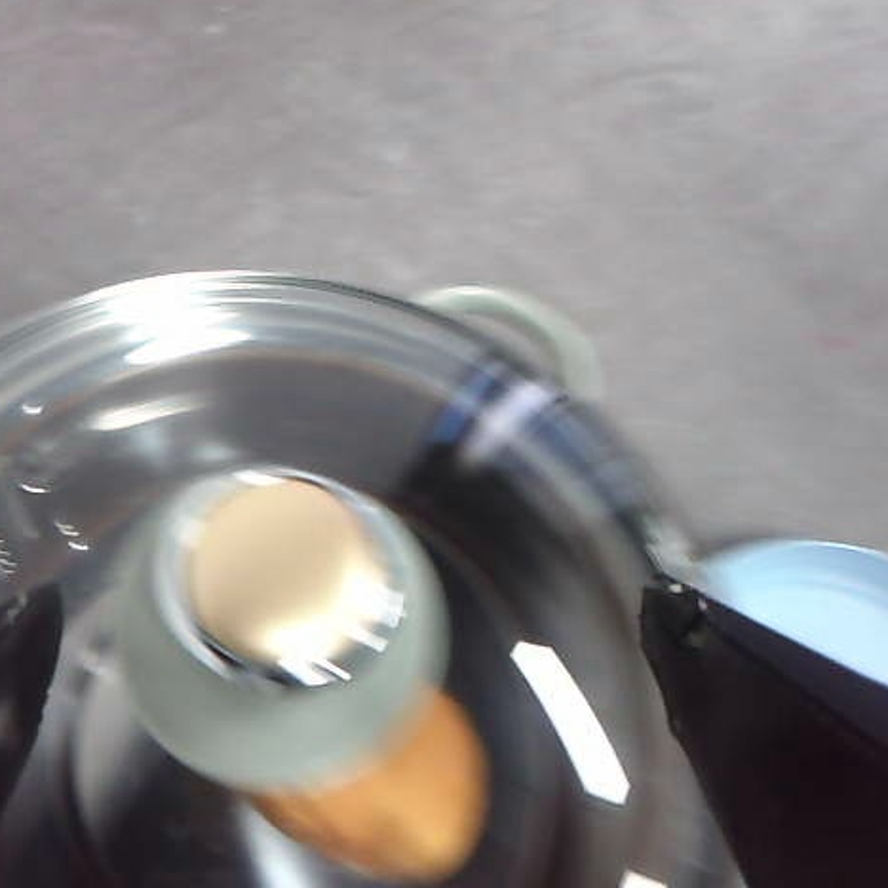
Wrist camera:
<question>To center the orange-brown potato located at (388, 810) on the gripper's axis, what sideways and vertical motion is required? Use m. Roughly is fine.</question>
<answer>Move the gripper 0.01 m right and 0.11 m down.</answer>
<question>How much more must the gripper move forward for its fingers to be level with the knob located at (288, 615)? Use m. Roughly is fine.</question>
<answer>Looks like 0.03 m.</answer>
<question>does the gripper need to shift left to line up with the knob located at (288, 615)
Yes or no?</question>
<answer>yes</answer>
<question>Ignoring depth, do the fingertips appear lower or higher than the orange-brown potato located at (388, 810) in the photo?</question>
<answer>In the photo, the fingertips appear higher than the orange-brown potato located at (388, 810).</answer>
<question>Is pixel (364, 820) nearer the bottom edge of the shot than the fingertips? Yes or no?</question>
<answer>Yes.</answer>
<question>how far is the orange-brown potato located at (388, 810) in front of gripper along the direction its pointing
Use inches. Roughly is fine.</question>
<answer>3 in forward.</answer>
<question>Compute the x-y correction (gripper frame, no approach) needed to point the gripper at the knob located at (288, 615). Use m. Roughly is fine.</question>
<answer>To line the gripper up with the knob located at (288, 615) in its own frame, it should move 0.01 m left and 0.02 m down.</answer>
